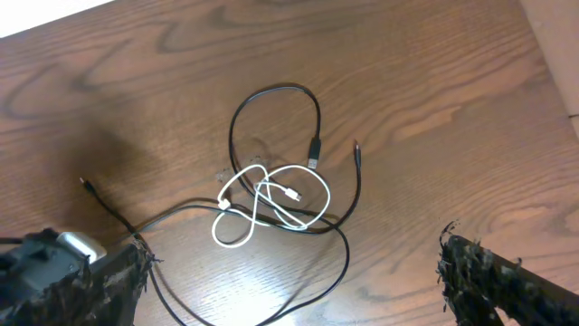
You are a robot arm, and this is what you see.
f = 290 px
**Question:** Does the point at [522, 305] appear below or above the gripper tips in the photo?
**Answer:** below

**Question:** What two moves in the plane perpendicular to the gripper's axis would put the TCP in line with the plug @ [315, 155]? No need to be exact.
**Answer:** right 4 centimeters; down 10 centimeters

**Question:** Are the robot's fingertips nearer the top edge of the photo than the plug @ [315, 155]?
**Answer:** no

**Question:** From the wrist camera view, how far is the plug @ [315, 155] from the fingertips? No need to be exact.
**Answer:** 34 centimeters

